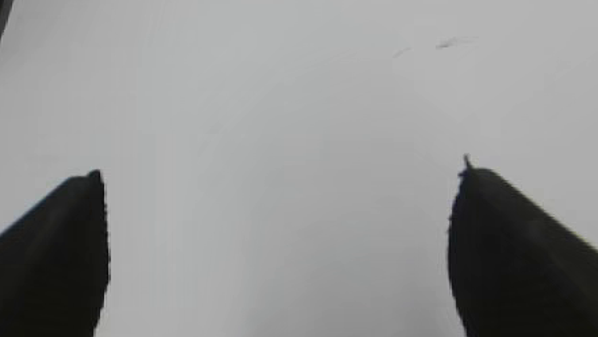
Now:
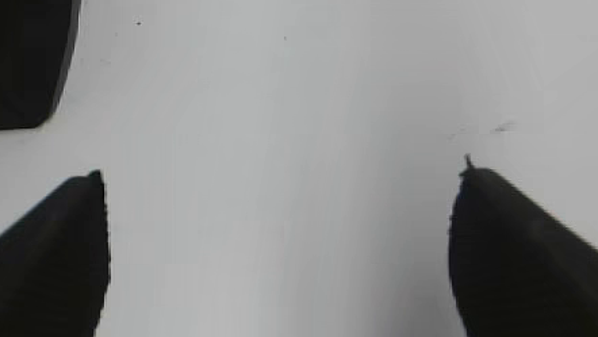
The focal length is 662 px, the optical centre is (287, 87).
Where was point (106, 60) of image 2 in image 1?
[45, 12]
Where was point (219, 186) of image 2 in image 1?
[164, 116]
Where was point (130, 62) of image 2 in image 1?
[70, 13]
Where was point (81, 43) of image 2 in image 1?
[20, 0]
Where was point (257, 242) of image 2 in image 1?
[205, 165]
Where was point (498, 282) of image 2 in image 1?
on the gripper
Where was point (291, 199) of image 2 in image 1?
[240, 122]
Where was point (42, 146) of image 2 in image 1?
out of view
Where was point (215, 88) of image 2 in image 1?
[159, 30]
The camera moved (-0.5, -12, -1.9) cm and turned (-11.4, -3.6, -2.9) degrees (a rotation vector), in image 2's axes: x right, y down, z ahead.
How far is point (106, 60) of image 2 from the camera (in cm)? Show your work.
Match in image 1: (45, 12)
Lens distortion: small
Corrected for the turn = (45, 12) rotated by (11.4, 3.6, 2.9) degrees = (89, -135)
Disparity in y = -135 - 60 = -195 px
Pixels from centre = -135 - 87 = -222 px
Depth = (focal length × move down - pixels from centre × move ahead) / disparity = (662 × (-12) - (-222) × (-1.9)) / (-195) = (-7944 - 421.8) / (-195) = -8365.8 / (-195) = 42.9 cm
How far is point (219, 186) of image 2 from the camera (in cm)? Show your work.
Match in image 1: (164, 116)
Lens distortion: small
Corrected for the turn = (164, 116) rotated by (11.4, 3.6, 2.9) degrees = (208, -21)
Disparity in y = -21 - 186 = -207 px
Pixels from centre = -21 - 87 = -108 px
Depth = (focal length × move down - pixels from centre × move ahead) / disparity = (662 × (-12) - (-108) × (-1.9)) / (-207) = (-7944 - 205.2) / (-207) = -8149.2 / (-207) = 39.4 cm
